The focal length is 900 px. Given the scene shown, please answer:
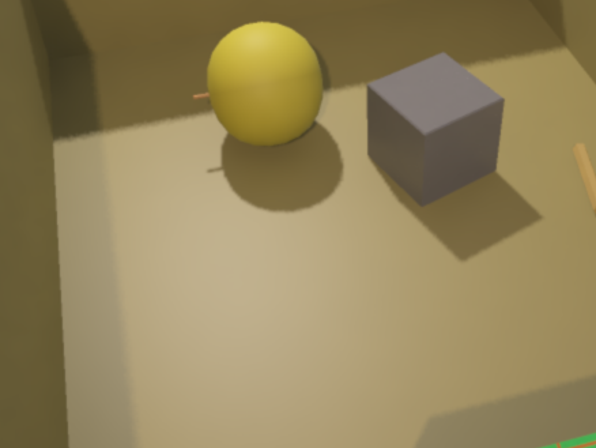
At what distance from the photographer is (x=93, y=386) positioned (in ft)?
1.62

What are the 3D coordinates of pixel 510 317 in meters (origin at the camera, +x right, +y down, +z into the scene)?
(0.120, 0.053, 0.505)

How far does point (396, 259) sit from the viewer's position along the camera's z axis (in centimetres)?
54.1

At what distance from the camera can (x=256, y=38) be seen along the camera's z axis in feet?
1.87

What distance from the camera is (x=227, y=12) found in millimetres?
714

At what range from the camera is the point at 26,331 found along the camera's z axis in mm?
418

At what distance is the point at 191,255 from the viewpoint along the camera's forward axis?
555 mm

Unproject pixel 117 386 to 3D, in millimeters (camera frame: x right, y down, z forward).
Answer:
(-95, 86, 491)

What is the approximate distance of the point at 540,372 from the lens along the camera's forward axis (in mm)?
479

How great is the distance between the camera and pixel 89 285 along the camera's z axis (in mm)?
543

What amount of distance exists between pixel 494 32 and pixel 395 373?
13.18 inches

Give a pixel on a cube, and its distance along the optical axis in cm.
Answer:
[433,127], 53.1 cm
